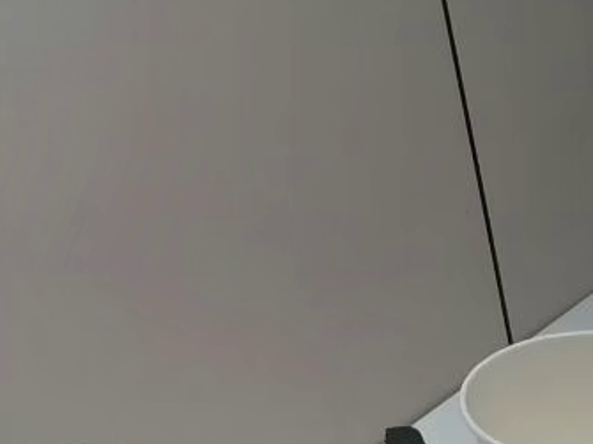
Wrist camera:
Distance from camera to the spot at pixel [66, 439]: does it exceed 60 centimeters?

no

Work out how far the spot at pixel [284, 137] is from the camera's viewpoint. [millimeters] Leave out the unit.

371

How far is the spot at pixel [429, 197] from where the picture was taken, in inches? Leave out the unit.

17.2

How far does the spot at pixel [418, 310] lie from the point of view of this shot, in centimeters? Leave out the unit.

44.3

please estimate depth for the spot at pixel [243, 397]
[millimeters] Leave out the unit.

372

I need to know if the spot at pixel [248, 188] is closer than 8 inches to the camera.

no

